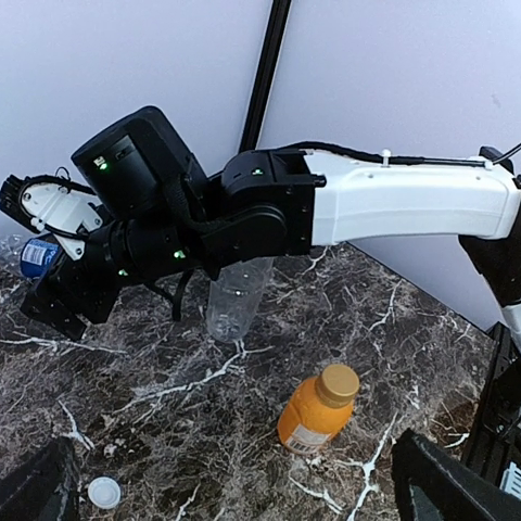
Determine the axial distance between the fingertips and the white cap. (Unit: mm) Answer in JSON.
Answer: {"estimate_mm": 123}
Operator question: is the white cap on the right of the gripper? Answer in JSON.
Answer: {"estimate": false}
